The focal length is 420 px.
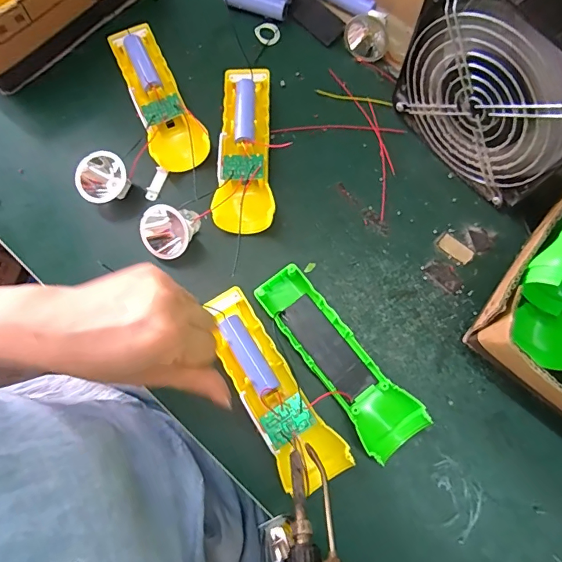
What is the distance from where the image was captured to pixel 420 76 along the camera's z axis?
0.340 meters

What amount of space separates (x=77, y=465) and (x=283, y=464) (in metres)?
0.140

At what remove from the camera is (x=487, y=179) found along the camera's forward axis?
1.163ft

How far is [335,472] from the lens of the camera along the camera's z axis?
12.40 inches

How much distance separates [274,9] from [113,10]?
164 mm

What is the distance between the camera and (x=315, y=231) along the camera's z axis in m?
0.379

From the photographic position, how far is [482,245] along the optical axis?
0.367m

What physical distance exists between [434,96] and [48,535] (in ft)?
1.230

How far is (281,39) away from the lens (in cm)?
43.8

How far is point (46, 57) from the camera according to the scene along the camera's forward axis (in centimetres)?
42.0

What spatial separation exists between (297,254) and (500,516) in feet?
0.835

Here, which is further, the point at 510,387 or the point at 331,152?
the point at 331,152

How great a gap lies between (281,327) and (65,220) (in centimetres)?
22.1

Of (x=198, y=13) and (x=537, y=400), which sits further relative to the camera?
(x=198, y=13)

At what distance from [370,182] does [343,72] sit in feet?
0.411

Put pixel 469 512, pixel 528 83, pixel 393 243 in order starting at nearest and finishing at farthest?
pixel 528 83, pixel 469 512, pixel 393 243

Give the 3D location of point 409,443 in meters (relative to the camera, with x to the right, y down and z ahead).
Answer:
(0.100, 0.125, 0.324)

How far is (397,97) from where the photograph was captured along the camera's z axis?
388mm

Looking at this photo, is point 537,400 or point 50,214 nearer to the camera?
point 537,400

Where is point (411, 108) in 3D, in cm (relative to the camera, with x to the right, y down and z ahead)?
(11.6, -15.4, 37.4)

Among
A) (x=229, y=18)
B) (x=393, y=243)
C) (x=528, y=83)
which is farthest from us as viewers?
(x=229, y=18)

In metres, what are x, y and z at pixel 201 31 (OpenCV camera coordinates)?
(-0.081, -0.255, 0.437)

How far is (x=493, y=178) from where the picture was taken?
0.346 meters
